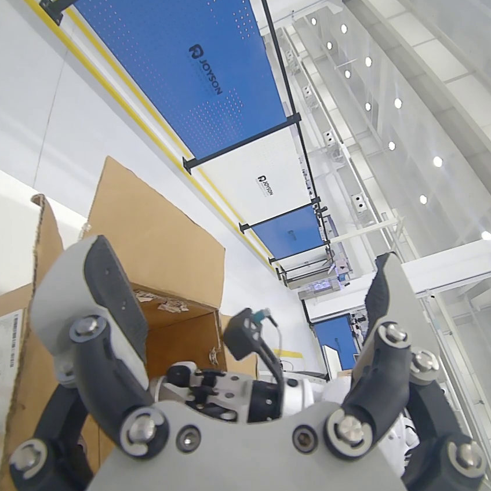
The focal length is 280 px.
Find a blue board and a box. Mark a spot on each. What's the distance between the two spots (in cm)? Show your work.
Blue board: pixel (175, 17), depth ≈ 163.2 cm
Box: pixel (173, 264), depth ≈ 38.2 cm
Difference in the image plane ≈ 145.2 cm
Depth difference = 163.2 - 38.2 = 125.0 cm
Total distance = sqrt(difference in the image plane^2 + depth difference^2) = sqrt(145.2^2 + 125.0^2) = 191.6 cm
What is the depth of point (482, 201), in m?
5.553
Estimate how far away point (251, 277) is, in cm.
362.1
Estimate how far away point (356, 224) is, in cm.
720.7
